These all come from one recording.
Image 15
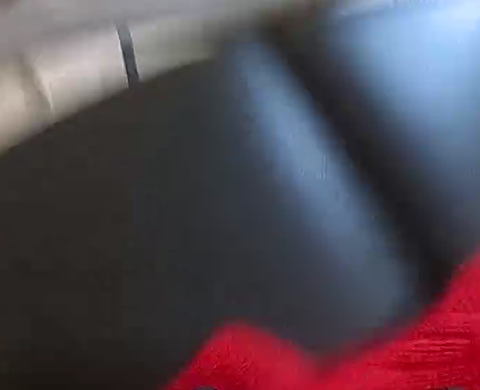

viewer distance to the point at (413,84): 20.6 centimeters
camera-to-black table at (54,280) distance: 18.2 centimeters
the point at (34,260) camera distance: 19.0 centimeters
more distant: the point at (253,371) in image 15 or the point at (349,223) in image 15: the point at (349,223) in image 15
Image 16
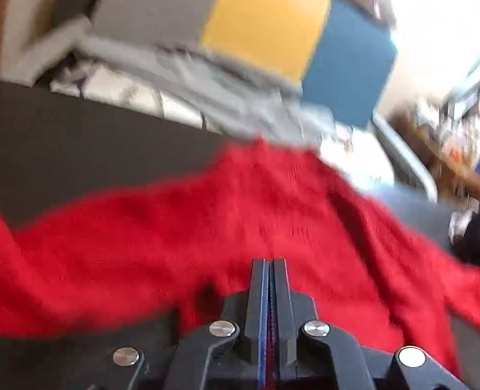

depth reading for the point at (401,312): 33.2 centimeters
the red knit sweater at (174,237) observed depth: 30.1 centimeters
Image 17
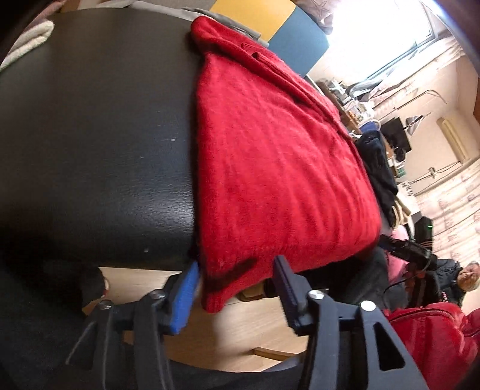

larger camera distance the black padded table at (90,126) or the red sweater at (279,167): the red sweater
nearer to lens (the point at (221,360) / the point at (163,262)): the point at (163,262)
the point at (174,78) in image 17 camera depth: 14.2 centimeters
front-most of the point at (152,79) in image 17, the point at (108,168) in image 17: the point at (108,168) in image 17
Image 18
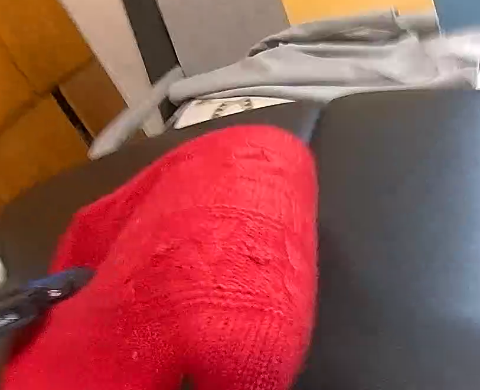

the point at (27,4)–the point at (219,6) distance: 83.0 centimeters
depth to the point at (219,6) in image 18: 96.6 centimeters
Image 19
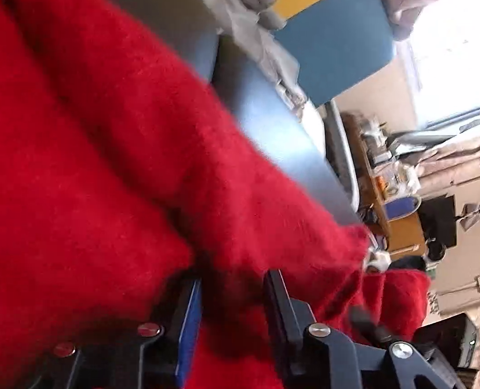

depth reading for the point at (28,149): 7.9 centimeters
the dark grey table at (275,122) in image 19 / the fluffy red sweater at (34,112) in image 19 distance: 28.0 centimeters
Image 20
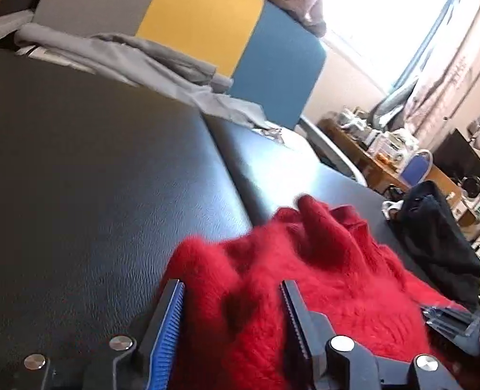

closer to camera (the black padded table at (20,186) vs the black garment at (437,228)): the black padded table
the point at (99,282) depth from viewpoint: 16.8 centimeters
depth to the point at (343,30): 141.9 centimeters
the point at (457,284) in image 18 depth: 19.3 centimeters
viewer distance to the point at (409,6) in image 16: 118.1 centimeters
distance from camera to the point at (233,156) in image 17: 13.0 centimeters
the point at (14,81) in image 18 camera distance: 109.6 centimeters
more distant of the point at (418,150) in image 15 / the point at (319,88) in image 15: the point at (319,88) in image 15
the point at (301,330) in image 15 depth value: 14.8 centimeters
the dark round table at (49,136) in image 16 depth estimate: 37.4 centimeters
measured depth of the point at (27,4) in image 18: 115.2 centimeters
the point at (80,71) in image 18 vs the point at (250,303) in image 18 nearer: the point at (250,303) in image 18
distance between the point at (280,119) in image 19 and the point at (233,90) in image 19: 10.4 centimeters
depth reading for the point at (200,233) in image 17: 10.6 centimeters
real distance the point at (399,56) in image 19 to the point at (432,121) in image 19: 61.3 centimeters
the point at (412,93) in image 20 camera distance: 159.5 centimeters
